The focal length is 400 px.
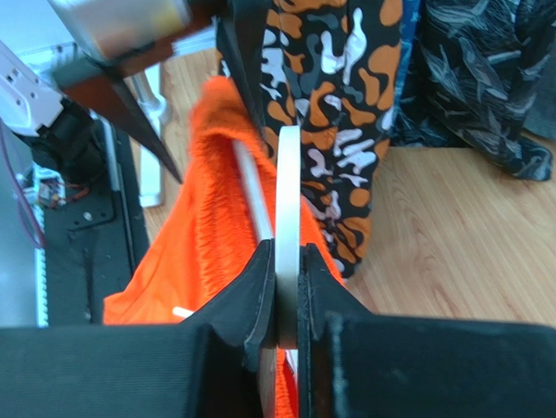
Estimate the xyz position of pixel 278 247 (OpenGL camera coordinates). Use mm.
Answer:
(0, -11, -116)

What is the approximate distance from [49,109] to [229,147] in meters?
0.340

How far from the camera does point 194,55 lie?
751mm

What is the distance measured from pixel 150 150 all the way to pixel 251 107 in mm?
70

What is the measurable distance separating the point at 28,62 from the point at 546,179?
3.074 ft

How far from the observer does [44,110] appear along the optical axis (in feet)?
1.606

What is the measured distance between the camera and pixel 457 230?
0.569m

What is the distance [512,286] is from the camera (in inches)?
20.83

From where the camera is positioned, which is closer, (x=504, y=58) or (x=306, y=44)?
(x=306, y=44)

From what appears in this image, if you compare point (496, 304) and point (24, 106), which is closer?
point (24, 106)

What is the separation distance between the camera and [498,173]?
0.607m

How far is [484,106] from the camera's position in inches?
19.08

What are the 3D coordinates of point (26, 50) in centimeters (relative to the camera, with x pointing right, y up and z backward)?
(-49.5, 31.2, -78.6)

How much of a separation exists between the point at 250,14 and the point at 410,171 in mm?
474

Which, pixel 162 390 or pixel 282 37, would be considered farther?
pixel 282 37

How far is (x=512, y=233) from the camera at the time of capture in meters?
0.563

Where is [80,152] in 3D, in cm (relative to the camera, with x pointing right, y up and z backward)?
(-27.9, 8.0, -56.6)

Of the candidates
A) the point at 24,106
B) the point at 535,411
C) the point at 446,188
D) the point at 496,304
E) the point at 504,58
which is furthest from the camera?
the point at 446,188

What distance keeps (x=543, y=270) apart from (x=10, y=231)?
0.770m

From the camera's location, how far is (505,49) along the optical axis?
415 mm

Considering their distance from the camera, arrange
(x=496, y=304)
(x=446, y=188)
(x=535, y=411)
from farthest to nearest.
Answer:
(x=446, y=188) > (x=496, y=304) > (x=535, y=411)

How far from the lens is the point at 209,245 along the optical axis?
0.284 metres

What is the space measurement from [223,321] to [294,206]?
51mm
